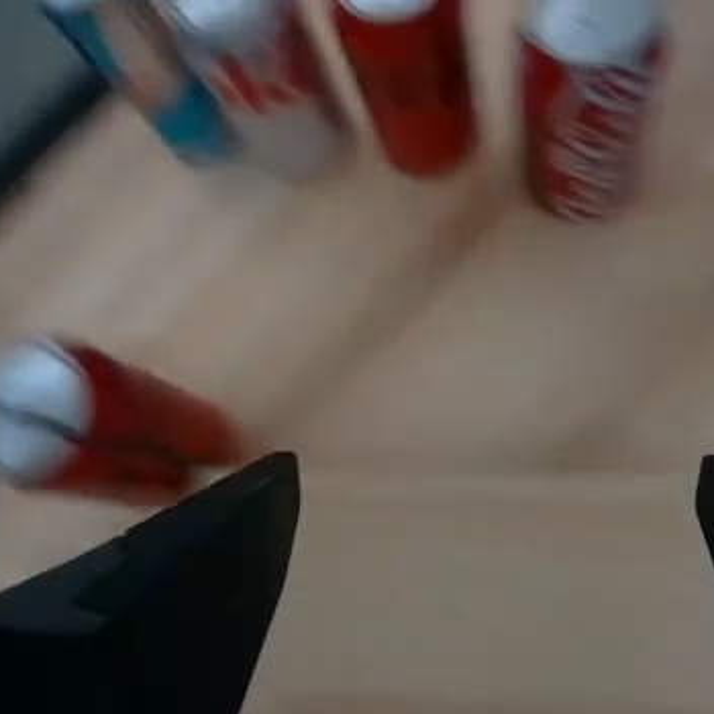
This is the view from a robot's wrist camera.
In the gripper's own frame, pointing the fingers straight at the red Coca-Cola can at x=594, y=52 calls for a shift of 4.9 centimeters to the right and 8.6 centimeters up.
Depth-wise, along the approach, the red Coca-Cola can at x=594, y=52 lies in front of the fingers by 18.9 centimeters.
